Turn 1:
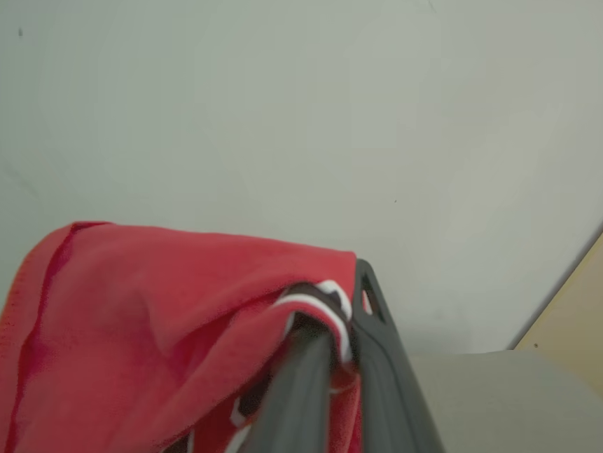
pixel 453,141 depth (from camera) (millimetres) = 458
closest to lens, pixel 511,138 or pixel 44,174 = pixel 44,174
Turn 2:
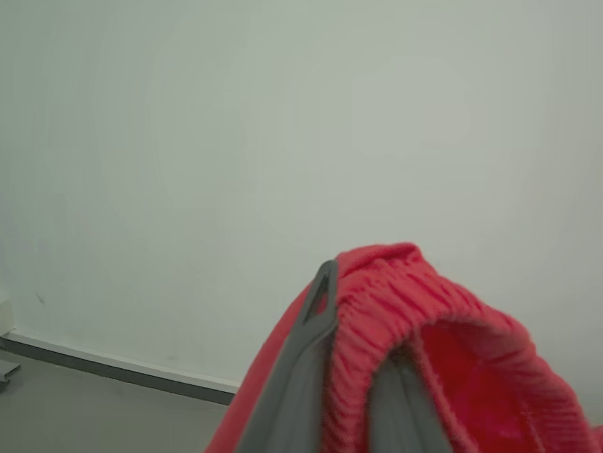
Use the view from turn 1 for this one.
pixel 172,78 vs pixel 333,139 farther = pixel 333,139
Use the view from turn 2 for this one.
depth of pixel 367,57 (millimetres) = 567
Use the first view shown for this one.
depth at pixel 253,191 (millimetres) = 431
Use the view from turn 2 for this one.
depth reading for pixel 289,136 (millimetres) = 632
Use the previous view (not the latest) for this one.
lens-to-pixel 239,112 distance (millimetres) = 386
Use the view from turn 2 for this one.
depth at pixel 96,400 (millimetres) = 814
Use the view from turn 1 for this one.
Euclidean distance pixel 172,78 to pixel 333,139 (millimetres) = 178
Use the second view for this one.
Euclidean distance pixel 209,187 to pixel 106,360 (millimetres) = 523
